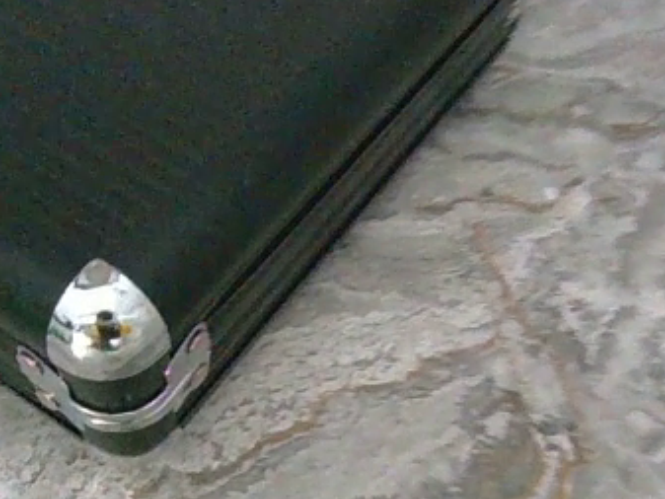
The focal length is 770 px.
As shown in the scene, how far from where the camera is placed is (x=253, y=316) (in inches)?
7.10

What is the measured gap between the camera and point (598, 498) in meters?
0.19

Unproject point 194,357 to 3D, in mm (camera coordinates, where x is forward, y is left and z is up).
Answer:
(155, 28, -22)

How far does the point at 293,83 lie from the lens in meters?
0.17

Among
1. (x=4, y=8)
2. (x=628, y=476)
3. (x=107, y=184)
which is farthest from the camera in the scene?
(x=628, y=476)

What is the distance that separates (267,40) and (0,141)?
62 millimetres

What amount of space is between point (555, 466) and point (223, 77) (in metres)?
0.13

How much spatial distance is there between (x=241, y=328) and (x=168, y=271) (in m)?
0.04

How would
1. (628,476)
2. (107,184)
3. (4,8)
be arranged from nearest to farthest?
(107,184) → (4,8) → (628,476)

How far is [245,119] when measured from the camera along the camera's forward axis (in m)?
0.16

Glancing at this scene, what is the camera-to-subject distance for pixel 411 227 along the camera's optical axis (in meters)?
0.24

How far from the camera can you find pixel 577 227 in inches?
9.58

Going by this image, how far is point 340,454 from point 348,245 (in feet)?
0.21

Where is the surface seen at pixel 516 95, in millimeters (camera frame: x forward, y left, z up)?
(277, -64, 53)

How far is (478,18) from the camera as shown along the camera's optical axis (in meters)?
0.22

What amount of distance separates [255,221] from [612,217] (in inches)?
5.54

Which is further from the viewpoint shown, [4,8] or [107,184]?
[4,8]

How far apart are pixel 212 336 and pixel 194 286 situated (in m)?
0.02

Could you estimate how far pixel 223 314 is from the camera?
16.1cm

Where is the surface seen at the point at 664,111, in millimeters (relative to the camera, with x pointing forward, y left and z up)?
(281, -119, 49)

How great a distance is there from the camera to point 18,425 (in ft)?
0.61

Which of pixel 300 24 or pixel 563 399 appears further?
pixel 563 399

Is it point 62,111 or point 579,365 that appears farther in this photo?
point 579,365
